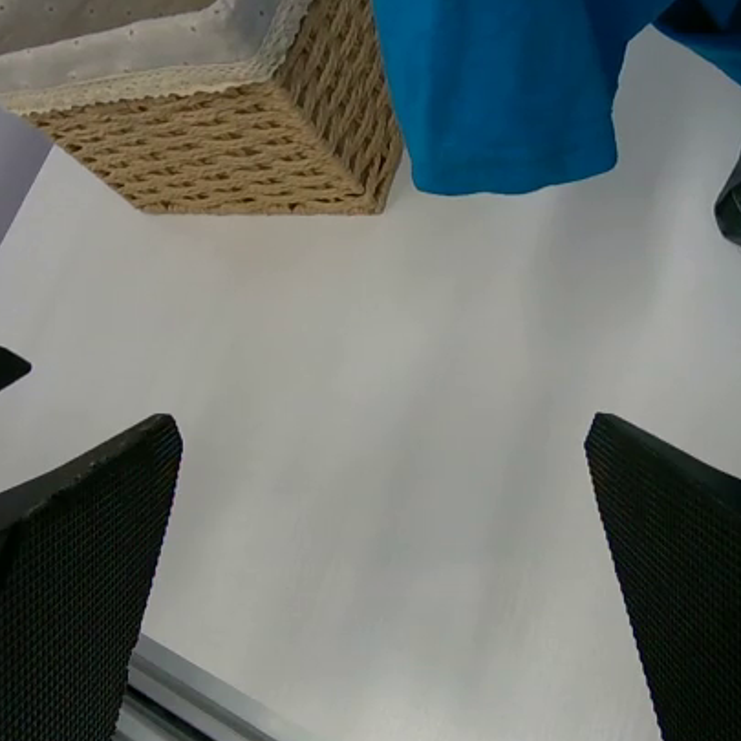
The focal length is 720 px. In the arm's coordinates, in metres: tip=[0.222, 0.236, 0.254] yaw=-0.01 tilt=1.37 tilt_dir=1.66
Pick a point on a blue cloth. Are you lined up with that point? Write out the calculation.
Blue cloth: at (513, 2)
Spot straight below the gripper: (620, 587)
Offset right in the picture ≈ 0.038 m, after correcting for the viewing angle (in raw pixels, the point is left of the landing spot)
Offset up in the picture ≈ 0.118 m
Picture right, in the arm's axes = (cos(yaw), sin(yaw)) = (cos(-0.01), sin(-0.01)) = (1.000, -0.010)
Picture up, in the arm's axes = (-sin(yaw), cos(yaw)) = (0.010, 1.000)
Move = offset right × picture right + offset up × picture up = 0.038 × (1.000, -0.010) + 0.118 × (0.010, 1.000) = (0.039, 0.118) m
New position = tip + move = (0.222, 0.236) + (0.039, 0.118) = (0.261, 0.354) m
Length of the move = √(0.039² + 0.118²) = 0.124 m
Lined up (within 0.02 m)? 0.124 ≥ 0.02, so no
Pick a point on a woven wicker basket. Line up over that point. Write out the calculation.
Woven wicker basket: at (297, 136)
Spot straight below the gripper: (620, 587)
Offset right in the picture ≈ -0.133 m
Offset up in the picture ≈ 0.260 m
Picture right, in the arm's axes = (cos(yaw), sin(yaw)) = (cos(-0.01), sin(-0.01)) = (1.000, -0.010)
Picture up, in the arm's axes = (-sin(yaw), cos(yaw)) = (0.010, 1.000)
Move = offset right × picture right + offset up × picture up = -0.133 × (1.000, -0.010) + 0.260 × (0.010, 1.000) = (-0.130, 0.261) m
New position = tip + move = (0.222, 0.236) + (-0.130, 0.261) = (0.092, 0.497) m
Length of the move = √((-0.130)² + 0.261²) = 0.292 m
Lined up to begin with (within 0.02 m)? 0.292 ≥ 0.02, so no
